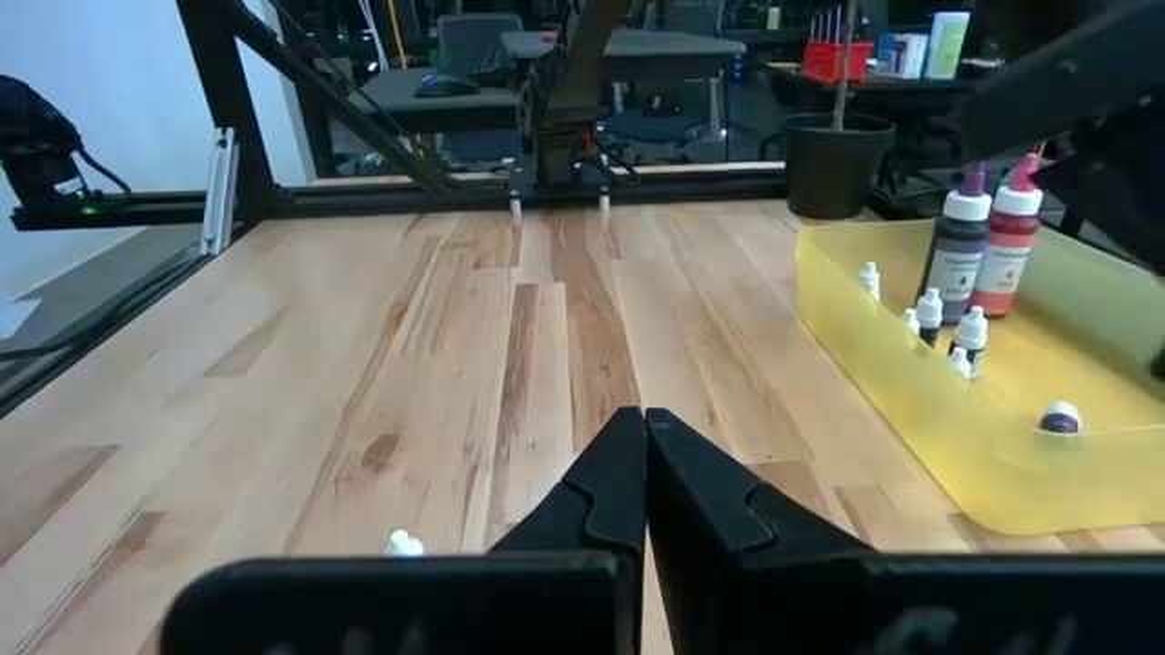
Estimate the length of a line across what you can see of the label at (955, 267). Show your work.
Physical size ≈ 4.5 cm
Edges: (947, 303), (961, 243)
Apparent size = √((961 − 947)² + (303 − 243)²) = 62 px
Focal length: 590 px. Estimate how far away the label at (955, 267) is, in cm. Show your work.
Distance = focal length × physical size / apparent size = 590 × 4.5 / 62 = 42.8 cm
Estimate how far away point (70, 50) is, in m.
1.258
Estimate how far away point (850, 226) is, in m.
0.444
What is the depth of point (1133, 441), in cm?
24.8
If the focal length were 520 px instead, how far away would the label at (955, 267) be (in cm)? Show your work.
Distance = focal length × physical size / apparent size = 520 × 4.5 / 62 = 37.7 cm
